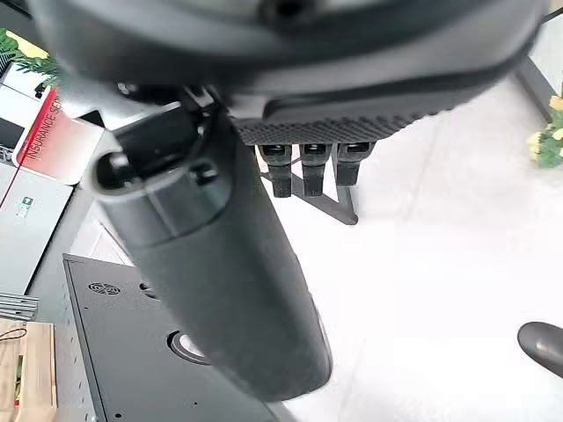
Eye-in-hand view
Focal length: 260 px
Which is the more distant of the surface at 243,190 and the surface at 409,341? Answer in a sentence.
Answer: The surface at 409,341 lies farther out.
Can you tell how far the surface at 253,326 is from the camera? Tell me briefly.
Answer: Roughly 74 mm from the viewpoint.
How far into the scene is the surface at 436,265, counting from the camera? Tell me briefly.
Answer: About 546 mm from the camera.
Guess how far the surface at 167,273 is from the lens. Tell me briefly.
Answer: Estimated at 62 mm.
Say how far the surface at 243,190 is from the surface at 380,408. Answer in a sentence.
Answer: It comes to 630 mm.
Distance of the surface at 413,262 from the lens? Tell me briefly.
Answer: Maybe 570 mm.
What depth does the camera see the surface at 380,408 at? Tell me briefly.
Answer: Maybe 516 mm.
